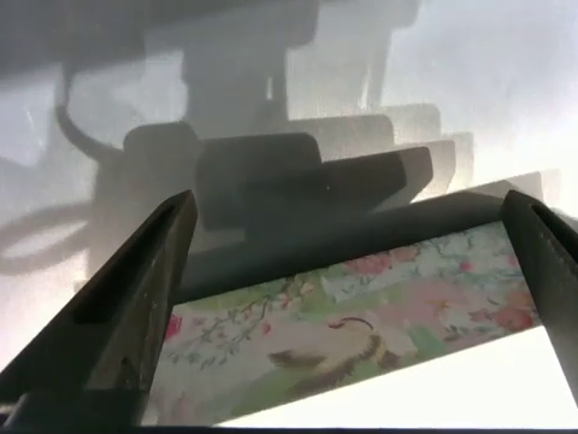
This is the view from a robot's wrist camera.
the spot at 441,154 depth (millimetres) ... 149
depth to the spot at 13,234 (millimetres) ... 140
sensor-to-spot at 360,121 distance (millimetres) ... 143
